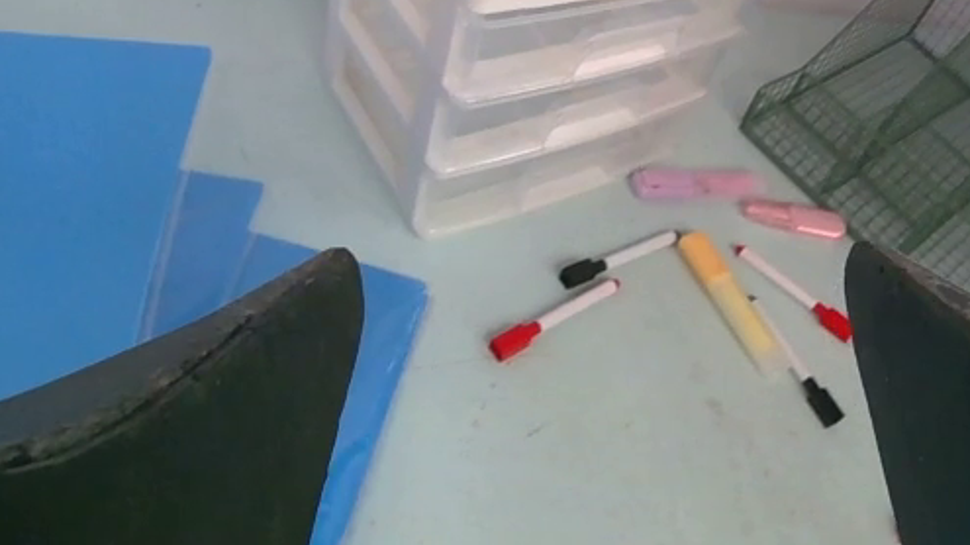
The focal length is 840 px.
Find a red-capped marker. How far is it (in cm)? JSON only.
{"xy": [514, 340], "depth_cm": 52.4}
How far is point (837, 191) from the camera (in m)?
0.724
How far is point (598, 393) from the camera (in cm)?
53.0
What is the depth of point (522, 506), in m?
0.469
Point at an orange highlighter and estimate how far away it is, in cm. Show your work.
Location: (704, 261)
Endpoints: (686, 233), (778, 370)
Size in the image = √((778 - 686)² + (370 - 233)²) = 165 px
Real size ≈ 11.5 cm
Distance from the camera = focal length · real size / size in the image = 840 · 11.5 / 165 = 58.5 cm
